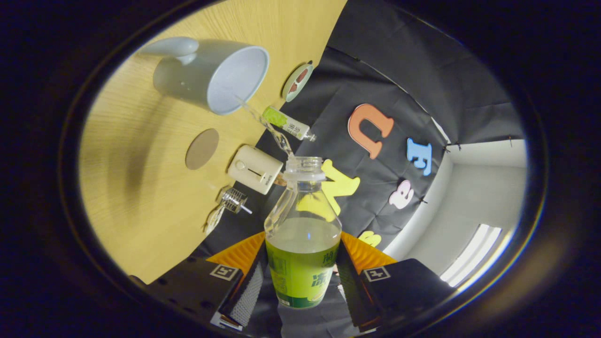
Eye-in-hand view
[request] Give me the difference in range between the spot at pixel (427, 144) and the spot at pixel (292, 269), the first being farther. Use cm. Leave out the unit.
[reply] 79.2
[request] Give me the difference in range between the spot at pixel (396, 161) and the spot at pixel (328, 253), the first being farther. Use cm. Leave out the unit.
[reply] 77.3
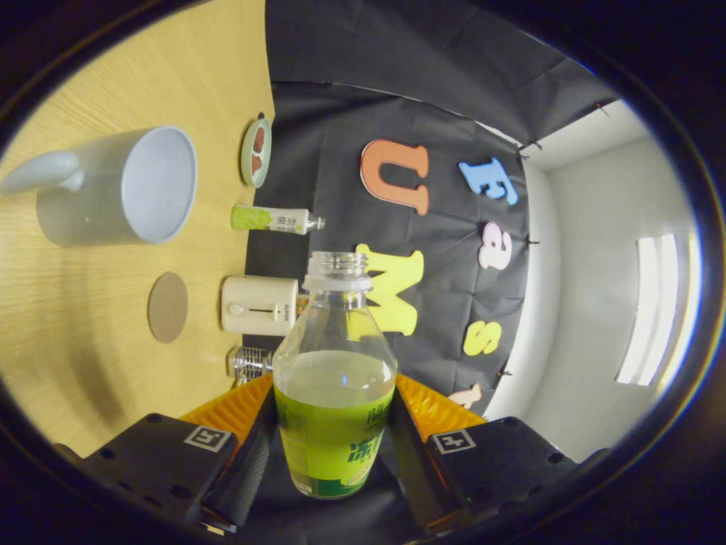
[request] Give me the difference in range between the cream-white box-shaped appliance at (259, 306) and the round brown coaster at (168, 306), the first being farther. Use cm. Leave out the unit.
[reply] 18.6
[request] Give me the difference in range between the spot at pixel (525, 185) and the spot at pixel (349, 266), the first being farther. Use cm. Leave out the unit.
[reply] 96.3
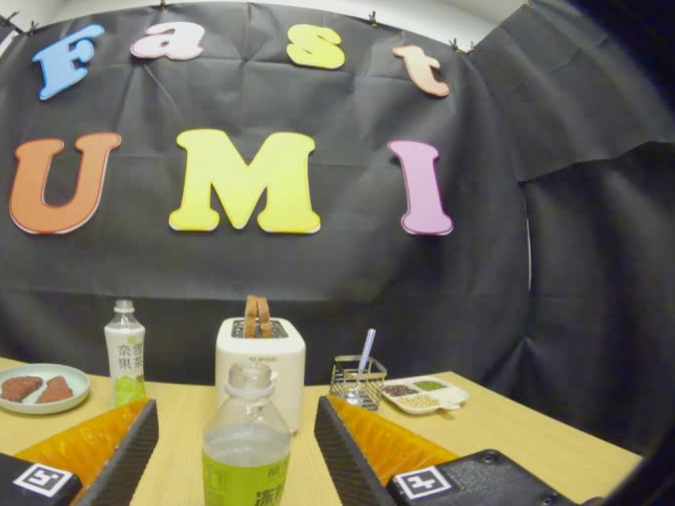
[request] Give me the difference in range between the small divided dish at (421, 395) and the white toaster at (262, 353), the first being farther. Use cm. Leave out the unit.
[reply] 15.6
